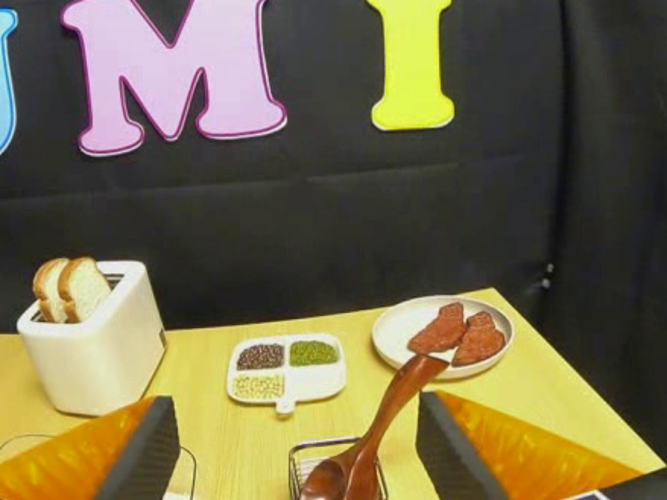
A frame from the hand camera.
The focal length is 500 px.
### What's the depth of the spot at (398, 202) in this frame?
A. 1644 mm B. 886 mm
B. 886 mm

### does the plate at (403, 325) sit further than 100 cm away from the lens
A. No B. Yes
A. No

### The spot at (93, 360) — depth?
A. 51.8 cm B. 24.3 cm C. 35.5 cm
A. 51.8 cm

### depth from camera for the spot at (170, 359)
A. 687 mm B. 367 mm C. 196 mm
A. 687 mm

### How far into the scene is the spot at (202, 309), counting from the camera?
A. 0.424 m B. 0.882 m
B. 0.882 m

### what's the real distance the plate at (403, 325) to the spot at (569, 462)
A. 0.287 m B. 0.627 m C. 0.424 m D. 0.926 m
B. 0.627 m

